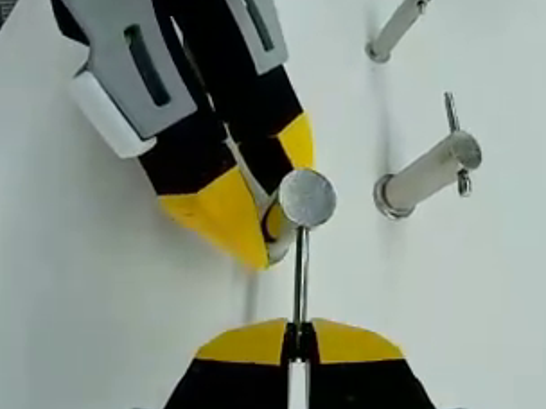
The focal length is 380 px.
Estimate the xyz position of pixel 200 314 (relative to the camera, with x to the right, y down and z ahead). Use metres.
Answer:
(-0.032, 0.049, 0.161)

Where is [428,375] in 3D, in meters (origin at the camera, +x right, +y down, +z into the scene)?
(0.082, 0.095, 0.179)

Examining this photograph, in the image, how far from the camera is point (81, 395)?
5.31 inches

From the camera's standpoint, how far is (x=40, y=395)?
5.07 inches

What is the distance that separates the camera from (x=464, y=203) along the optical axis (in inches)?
8.71

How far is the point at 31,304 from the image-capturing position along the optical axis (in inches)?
5.53

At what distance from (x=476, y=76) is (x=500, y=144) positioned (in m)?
0.064

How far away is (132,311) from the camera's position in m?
0.154

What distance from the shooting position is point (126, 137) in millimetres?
103

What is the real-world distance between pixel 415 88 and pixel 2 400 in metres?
0.303

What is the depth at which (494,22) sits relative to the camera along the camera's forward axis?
1.035 ft

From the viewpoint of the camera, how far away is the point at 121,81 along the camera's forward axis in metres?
0.097

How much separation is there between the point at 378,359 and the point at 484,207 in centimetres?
18.2

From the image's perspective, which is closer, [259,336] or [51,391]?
[259,336]

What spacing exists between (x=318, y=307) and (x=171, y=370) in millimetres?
74

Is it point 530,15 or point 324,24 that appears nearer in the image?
point 324,24

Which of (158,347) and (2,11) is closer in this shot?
(158,347)

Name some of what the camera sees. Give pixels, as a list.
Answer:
- loose cotter pin (300, 268)
